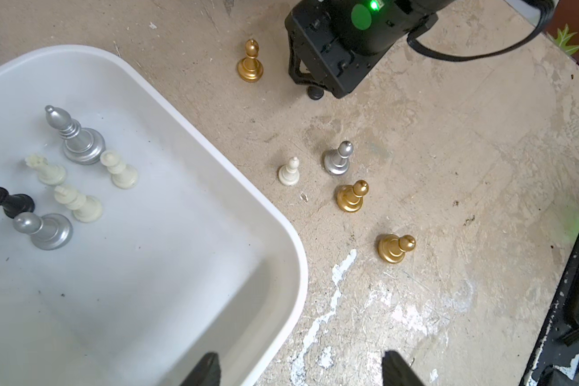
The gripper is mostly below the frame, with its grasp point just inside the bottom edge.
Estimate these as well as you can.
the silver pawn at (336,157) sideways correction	30 mm to the right.
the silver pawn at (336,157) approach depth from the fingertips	206 mm.
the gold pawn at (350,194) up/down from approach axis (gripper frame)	32 mm down.
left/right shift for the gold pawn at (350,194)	42 mm to the right.
